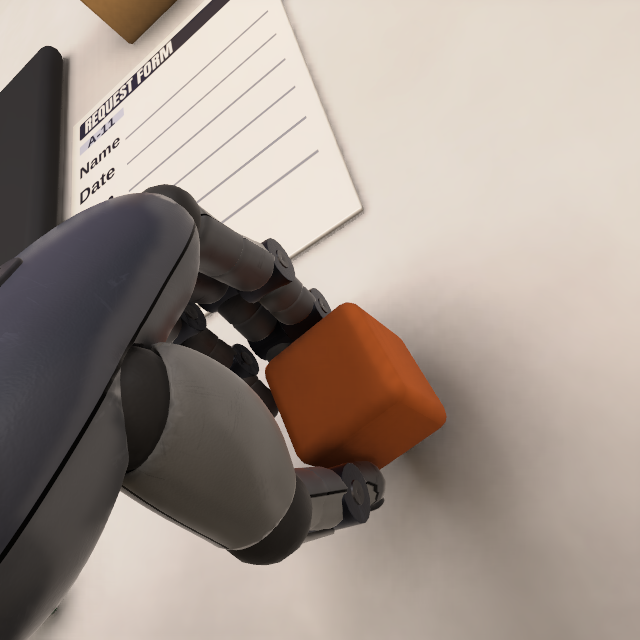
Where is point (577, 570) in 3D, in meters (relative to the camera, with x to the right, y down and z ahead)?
(0.076, 0.074, 0.166)

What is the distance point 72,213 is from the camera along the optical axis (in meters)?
0.436

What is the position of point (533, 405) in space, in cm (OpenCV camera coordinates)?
(7.2, 2.9, 19.0)

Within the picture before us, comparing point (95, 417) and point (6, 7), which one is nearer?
point (95, 417)

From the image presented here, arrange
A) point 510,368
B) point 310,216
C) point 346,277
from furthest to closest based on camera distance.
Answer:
point 310,216, point 346,277, point 510,368

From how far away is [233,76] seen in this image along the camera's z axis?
0.372 meters

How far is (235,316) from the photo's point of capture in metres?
0.195

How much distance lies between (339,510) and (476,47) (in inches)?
8.71

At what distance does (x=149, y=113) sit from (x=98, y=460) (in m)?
0.394

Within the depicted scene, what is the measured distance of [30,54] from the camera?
0.657 metres

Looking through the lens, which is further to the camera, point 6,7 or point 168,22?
point 6,7

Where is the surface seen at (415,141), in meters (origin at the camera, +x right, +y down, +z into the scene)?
(0.045, -0.083, 0.263)

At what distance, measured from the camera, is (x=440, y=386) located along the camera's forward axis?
8.34 inches

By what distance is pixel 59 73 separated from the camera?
55.2 cm

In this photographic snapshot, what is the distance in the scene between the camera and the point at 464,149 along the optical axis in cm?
24.5

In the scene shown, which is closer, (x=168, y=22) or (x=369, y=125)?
(x=369, y=125)

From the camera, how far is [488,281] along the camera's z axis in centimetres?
21.6

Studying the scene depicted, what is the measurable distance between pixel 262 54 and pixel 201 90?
0.055m

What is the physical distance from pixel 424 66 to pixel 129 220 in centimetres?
21.3

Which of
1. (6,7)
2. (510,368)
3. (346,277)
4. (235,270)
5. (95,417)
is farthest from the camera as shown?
(6,7)

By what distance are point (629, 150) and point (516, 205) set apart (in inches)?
1.65

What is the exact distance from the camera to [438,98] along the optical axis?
265 mm

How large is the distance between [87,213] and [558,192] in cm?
16.9
